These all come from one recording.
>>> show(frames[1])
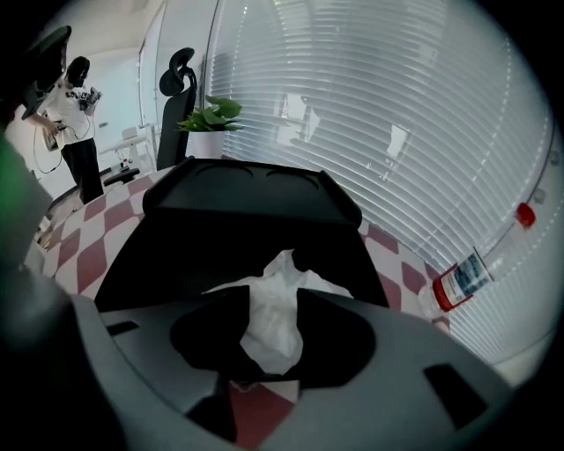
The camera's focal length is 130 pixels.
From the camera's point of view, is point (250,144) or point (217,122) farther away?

Point (250,144)

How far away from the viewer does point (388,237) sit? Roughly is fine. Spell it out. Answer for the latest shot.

Two hundred forty-eight millimetres

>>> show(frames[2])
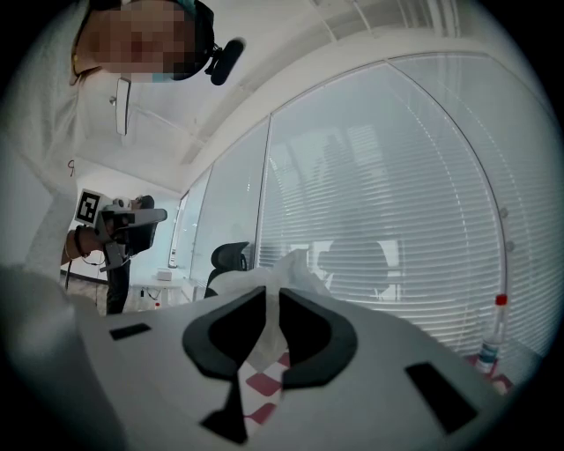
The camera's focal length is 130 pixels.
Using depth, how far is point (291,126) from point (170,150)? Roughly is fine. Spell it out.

Three thousand one hundred eighty-six millimetres

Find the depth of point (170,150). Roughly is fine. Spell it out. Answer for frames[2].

Two thousand three hundred eighty-six millimetres

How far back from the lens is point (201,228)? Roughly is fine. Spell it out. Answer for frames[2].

One thousand four hundred five millimetres

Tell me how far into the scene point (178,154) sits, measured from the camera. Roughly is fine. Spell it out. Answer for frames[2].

Two thousand five hundred ninety-six millimetres

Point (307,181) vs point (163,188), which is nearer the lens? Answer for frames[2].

Point (307,181)

